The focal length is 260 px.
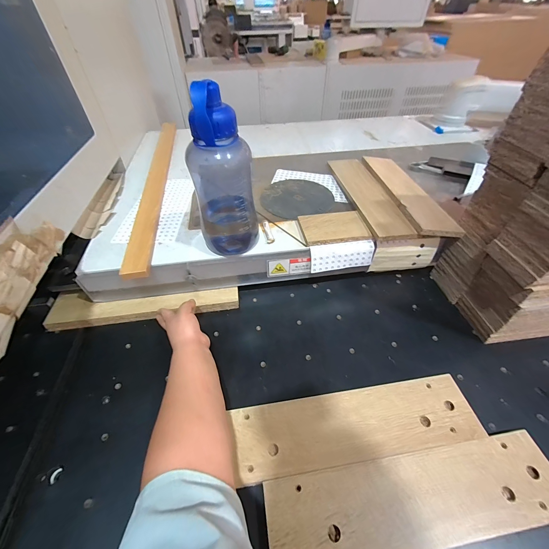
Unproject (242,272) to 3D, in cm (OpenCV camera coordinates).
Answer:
(-6.5, -0.4, 53.5)

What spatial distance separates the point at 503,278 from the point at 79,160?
0.845 m

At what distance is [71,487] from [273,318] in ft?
1.257

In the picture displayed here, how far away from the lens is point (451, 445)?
1.184 feet

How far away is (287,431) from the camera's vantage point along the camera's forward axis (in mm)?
374

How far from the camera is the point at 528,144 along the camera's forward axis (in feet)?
1.205

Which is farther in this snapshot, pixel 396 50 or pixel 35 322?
pixel 396 50

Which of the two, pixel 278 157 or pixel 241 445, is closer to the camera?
pixel 241 445

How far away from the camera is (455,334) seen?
19.94 inches

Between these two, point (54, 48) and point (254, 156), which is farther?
point (254, 156)

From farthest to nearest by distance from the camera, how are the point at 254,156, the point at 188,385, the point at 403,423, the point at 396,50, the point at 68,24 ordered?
the point at 396,50 > the point at 254,156 > the point at 68,24 > the point at 403,423 > the point at 188,385

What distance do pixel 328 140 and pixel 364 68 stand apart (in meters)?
1.638

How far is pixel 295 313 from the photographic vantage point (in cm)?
54.4

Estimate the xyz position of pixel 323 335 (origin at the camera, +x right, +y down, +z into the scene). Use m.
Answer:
(0.095, 0.119, 0.512)

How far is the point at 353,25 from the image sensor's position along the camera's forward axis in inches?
79.85

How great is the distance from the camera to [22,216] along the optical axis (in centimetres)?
38.6

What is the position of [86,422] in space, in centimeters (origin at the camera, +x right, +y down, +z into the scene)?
(-29.4, 23.2, 40.8)

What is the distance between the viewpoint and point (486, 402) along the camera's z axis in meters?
0.427

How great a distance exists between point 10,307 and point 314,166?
0.727 m

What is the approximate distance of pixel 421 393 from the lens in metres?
0.409

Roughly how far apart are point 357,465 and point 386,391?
4.49 inches

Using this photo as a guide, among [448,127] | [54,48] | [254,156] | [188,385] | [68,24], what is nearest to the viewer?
[188,385]

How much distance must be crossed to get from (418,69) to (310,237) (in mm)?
2423
